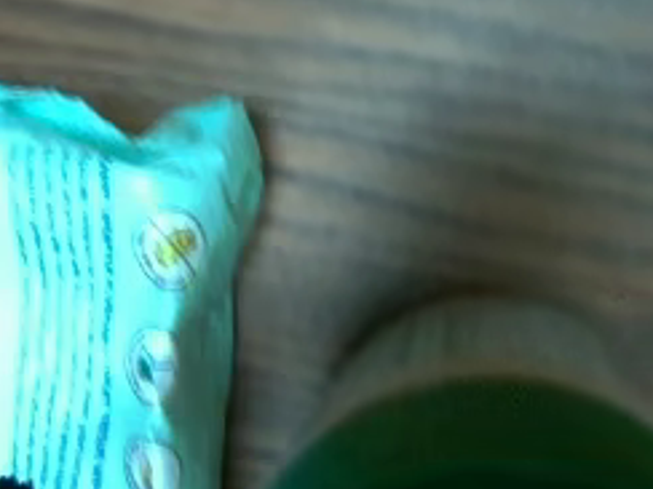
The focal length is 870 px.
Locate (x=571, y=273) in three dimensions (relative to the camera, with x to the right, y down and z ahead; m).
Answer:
(0.046, 0.006, 0.158)

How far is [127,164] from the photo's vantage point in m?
0.140

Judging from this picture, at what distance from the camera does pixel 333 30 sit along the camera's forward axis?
0.527 ft

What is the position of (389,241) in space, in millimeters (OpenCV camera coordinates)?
(12, -1, 163)

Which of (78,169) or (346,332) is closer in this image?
(78,169)

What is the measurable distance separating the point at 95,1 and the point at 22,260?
0.170ft

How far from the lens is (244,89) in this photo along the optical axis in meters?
0.165

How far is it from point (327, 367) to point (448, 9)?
71mm

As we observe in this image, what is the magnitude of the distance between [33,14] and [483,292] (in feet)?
0.326

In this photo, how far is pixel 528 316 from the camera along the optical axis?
0.155 metres

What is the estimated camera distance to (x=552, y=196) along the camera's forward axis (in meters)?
0.157

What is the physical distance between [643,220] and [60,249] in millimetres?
101

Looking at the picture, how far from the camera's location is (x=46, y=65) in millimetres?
171

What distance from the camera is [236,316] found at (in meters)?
0.170

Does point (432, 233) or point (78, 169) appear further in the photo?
point (432, 233)

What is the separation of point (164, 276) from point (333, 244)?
0.036 meters

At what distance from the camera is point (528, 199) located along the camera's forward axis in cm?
15.8

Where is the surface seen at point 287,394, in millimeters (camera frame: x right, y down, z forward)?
(-7, 29, 170)

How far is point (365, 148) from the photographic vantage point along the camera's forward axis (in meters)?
0.162

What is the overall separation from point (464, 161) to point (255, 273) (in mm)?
45
